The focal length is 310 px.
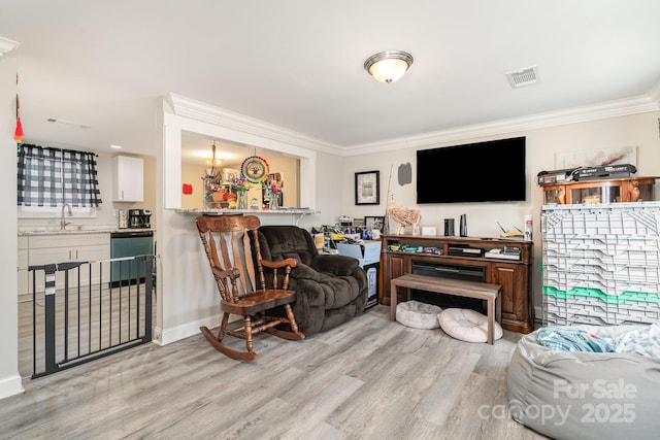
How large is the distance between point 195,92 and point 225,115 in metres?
0.52

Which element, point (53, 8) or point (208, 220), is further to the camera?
point (208, 220)

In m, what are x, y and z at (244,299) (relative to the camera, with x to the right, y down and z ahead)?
(-0.78, 0.73, 2.81)

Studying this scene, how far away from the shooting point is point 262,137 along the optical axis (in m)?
3.79

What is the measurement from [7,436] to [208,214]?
2044mm

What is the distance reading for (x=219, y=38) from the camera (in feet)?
6.51

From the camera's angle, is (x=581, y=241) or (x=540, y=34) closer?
(x=540, y=34)

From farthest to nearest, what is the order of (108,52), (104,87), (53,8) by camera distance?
(104,87), (108,52), (53,8)

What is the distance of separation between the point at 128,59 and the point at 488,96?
10.00ft

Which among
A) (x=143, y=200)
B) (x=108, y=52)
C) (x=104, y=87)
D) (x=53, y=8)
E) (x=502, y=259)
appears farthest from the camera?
(x=143, y=200)

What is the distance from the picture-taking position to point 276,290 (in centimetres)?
310

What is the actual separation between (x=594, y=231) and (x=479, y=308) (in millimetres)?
1446

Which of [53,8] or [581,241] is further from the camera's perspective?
[581,241]

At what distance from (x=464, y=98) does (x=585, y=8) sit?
1294 millimetres

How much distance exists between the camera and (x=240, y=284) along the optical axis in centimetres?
362

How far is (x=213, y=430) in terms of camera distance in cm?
170

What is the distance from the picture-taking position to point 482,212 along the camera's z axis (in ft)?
12.7

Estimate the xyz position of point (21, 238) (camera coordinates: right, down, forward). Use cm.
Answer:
(-440, 26, 439)

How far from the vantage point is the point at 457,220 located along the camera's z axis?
405 centimetres

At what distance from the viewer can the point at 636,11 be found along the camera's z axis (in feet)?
5.63

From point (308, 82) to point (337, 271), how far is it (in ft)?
6.51

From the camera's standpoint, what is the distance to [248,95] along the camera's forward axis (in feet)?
9.53

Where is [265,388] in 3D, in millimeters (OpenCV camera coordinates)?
(-442, 1159, 2111)
